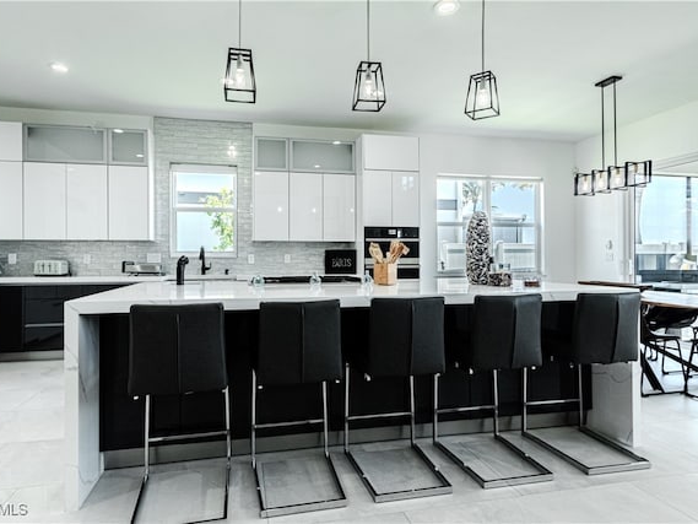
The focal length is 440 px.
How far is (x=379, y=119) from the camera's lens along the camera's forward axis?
5.72 m

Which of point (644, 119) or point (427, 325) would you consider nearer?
point (427, 325)

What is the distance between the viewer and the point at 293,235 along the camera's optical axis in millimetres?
5710

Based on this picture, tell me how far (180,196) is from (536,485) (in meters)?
5.02

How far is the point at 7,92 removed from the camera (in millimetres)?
4617

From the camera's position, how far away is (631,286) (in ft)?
14.8

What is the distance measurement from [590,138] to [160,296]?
6.54 meters

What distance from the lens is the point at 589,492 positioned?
7.27ft

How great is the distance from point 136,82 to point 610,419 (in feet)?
16.3

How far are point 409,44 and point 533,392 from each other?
287 centimetres

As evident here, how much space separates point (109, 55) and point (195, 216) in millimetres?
2277

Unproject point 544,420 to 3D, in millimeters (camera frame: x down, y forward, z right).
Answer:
(1073, 3047, 1319)

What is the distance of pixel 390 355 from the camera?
2.28 metres

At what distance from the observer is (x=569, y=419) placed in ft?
10.2

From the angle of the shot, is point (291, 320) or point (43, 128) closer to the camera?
point (291, 320)

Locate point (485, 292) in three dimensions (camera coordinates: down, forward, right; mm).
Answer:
(175, 2552, 774)

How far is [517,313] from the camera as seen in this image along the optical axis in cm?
244

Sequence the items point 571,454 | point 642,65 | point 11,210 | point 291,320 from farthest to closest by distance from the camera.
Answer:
point 11,210, point 642,65, point 571,454, point 291,320

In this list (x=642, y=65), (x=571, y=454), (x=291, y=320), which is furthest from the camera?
(x=642, y=65)

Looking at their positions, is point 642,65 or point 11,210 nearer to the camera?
point 642,65

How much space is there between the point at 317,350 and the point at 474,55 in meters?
3.13

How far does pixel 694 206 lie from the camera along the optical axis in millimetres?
5765

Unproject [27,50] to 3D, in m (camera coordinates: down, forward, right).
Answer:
(-1.80, 3.68, -2.74)
